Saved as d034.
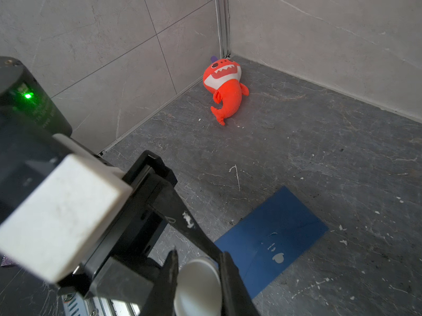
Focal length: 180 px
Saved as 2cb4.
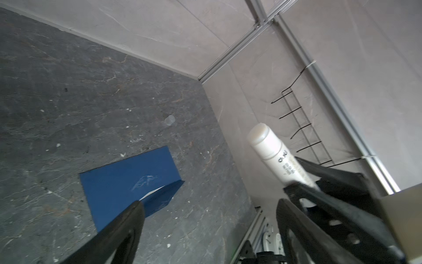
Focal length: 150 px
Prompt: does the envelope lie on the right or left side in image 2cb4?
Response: Left

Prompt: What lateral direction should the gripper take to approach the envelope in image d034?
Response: Right

